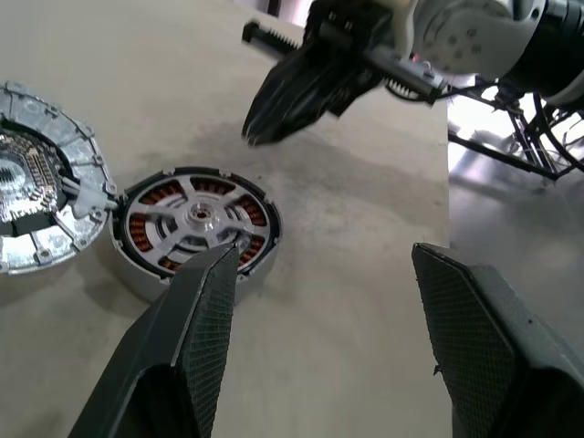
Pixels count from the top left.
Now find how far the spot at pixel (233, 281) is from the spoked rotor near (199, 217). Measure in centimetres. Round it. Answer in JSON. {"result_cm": 8}
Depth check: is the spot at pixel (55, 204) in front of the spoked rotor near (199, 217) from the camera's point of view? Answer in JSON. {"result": true}
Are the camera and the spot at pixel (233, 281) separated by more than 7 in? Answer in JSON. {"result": false}
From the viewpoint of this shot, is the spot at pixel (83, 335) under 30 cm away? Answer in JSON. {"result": true}
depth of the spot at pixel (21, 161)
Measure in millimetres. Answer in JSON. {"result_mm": 133}
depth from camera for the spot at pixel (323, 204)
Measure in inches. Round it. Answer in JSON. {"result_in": 10}
